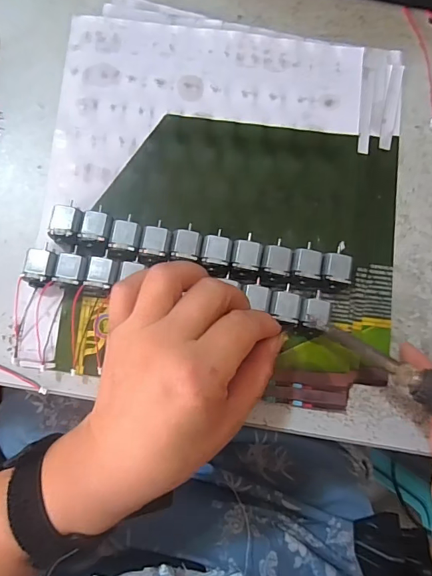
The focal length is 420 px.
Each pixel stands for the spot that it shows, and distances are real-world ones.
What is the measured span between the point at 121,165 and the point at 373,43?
21.0 cm

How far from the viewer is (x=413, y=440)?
0.904 feet

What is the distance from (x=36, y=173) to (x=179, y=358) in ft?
0.592

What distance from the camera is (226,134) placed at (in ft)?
0.962

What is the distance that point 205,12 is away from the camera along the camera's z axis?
12.16 inches

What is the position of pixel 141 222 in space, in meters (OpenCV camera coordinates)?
(-0.048, -0.042, 0.270)

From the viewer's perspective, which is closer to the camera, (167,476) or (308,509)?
(167,476)

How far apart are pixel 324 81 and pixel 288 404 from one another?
22.8 cm

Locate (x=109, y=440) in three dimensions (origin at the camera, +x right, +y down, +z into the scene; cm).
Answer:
(-5.4, 7.7, 20.8)

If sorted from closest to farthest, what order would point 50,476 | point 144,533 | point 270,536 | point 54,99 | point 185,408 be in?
point 185,408 → point 50,476 → point 54,99 → point 144,533 → point 270,536

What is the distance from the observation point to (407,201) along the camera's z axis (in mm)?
302

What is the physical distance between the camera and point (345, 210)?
29.1cm

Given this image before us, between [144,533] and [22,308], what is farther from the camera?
[144,533]

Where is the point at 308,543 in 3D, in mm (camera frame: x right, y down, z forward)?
(84, 232, 381)

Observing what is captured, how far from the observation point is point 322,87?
1.000ft

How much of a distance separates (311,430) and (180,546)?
0.145 meters

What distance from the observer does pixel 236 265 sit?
266 millimetres

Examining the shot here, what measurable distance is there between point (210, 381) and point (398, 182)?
0.692 feet

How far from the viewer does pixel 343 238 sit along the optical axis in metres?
0.290

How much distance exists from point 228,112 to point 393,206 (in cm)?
13.4

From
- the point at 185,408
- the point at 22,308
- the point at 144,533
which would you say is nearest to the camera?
the point at 185,408

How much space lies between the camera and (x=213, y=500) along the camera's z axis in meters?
0.351
